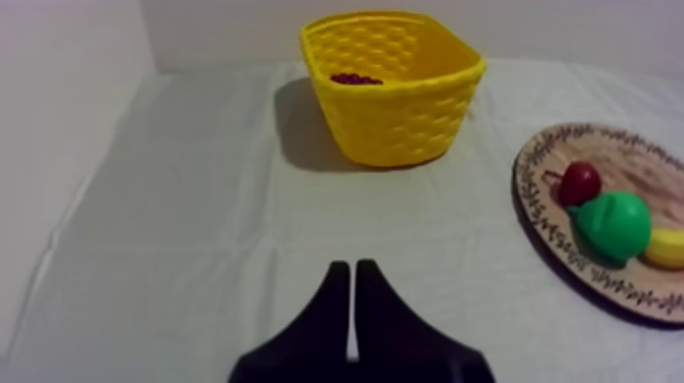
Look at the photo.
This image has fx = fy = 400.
Report the depth value at the surface at (645,131). -> ~482 millimeters.
Give the 3D distance separating the surface at (200,104) and the surface at (471,22). -> ~480 millimeters.
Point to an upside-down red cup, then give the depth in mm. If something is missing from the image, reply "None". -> None
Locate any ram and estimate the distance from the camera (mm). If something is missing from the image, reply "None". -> None
Give the pixel coordinates of the board. If something is missing from the image, reply "None". -> (631,163)
Camera distance of the red fruit at (578,183)? If something is missing from the image, reply "None". -> ~354 millimeters.
